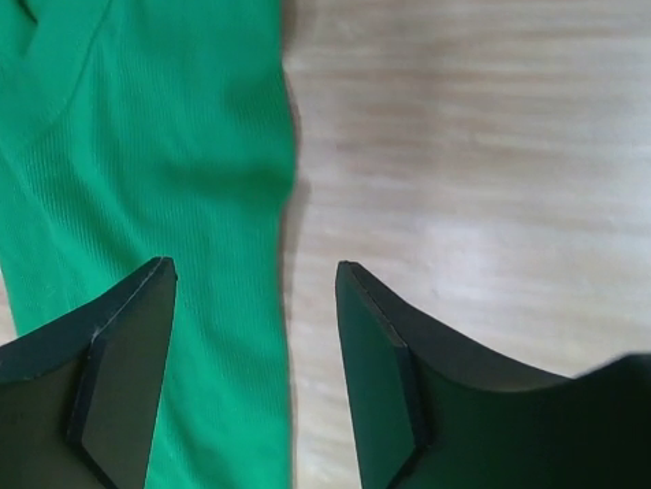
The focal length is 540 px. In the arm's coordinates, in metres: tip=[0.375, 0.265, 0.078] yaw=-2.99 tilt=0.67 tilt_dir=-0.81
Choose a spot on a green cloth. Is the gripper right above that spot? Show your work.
Green cloth: at (118, 11)
Spot straight below the gripper: (319, 205)
Gap right in the image ≈ -0.068 m
Gap up in the image ≈ 0.068 m
Image right, in the arm's axes = (cos(yaw), sin(yaw)) = (cos(-2.99), sin(-2.99)) = (-0.989, -0.151)
Image up, in the arm's axes = (-sin(yaw), cos(yaw)) = (0.151, -0.989)
Move = gap right * image right + gap up * image up = -0.068 * (-0.989, -0.151) + 0.068 * (0.151, -0.989) = (0.078, -0.057) m
Target = tip + move = (0.375, 0.265) + (0.078, -0.057) = (0.453, 0.208) m
Length of the move = sqrt(0.078^2 + (-0.057)^2) = 0.097 m
Lined up (within 0.02 m)? 0.097 >= 0.02, so no
